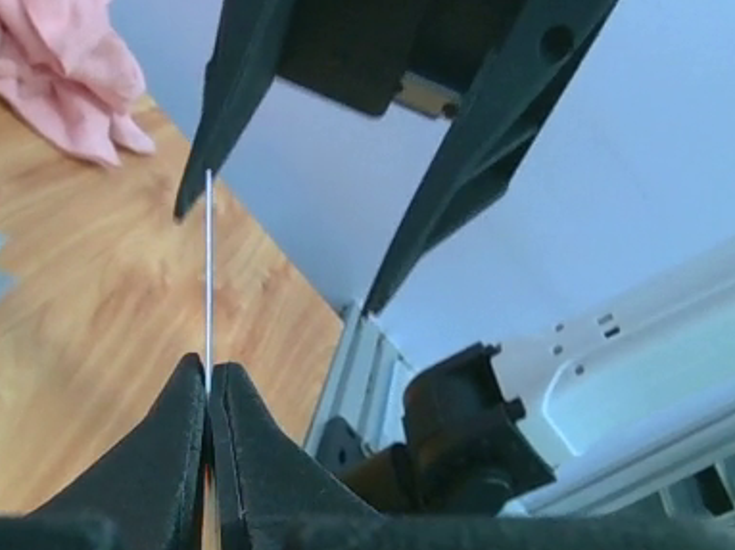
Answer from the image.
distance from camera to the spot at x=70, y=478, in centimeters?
37.5 cm.

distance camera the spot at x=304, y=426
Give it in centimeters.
59.8 cm.

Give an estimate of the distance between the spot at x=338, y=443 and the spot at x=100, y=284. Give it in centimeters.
21.7 cm.

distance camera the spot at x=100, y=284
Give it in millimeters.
489 mm.

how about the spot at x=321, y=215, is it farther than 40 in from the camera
No.

